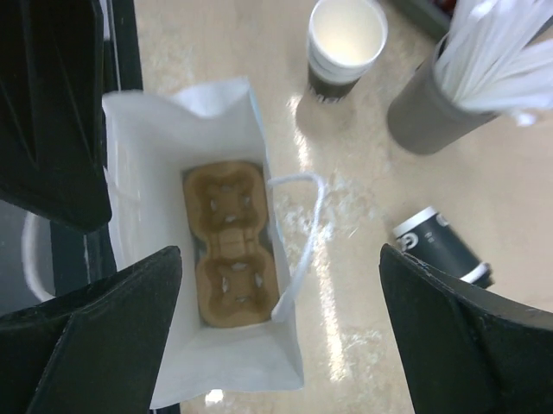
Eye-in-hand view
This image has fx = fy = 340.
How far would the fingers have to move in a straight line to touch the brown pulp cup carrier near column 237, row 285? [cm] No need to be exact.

34 centimetres

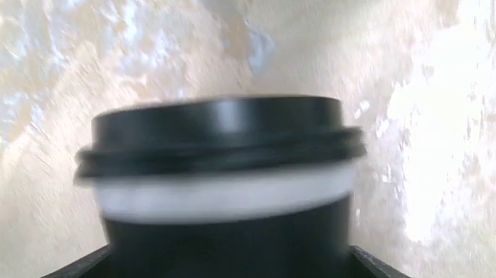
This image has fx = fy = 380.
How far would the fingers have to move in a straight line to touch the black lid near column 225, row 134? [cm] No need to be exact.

7 centimetres

